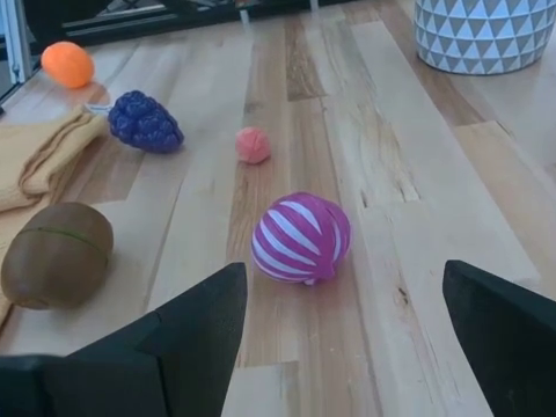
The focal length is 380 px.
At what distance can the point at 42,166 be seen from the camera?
31.6 cm

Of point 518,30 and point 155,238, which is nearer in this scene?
point 155,238

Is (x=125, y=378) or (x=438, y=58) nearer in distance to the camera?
(x=125, y=378)

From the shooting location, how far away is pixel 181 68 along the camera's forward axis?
1.599 feet

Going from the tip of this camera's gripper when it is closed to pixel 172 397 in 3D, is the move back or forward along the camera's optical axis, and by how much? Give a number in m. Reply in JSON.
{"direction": "back", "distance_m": 0.044}

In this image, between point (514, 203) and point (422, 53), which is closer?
point (514, 203)

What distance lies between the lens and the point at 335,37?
0.477 m

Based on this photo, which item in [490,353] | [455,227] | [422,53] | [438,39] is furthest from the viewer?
[422,53]

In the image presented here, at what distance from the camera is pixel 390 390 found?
164 mm

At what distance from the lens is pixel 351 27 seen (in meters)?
0.495

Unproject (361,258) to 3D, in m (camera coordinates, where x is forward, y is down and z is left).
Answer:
(0.219, 0.030, -0.050)

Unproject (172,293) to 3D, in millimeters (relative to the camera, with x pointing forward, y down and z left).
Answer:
(229, 51, 62)

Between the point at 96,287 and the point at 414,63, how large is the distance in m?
0.358

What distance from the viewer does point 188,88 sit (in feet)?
1.441

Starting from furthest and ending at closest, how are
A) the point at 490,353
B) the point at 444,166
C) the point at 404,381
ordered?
the point at 444,166
the point at 404,381
the point at 490,353

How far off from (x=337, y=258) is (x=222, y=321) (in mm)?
118

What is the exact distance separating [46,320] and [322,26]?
1.528ft

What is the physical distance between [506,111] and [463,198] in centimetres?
11.6

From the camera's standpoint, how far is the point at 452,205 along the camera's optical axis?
0.235 metres

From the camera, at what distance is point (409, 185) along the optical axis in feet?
0.841

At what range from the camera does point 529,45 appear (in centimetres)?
32.1

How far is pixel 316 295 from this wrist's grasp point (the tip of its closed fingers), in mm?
104

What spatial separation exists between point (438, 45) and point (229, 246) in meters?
0.277

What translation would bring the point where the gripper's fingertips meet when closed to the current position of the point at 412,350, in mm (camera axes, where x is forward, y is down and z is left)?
(67, 49, -45)

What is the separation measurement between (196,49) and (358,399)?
50.0 centimetres

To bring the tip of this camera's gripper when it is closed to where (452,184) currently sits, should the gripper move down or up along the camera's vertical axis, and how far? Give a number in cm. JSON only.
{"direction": "up", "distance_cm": 3.6}

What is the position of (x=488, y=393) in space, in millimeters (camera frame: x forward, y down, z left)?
(81, 42, -48)
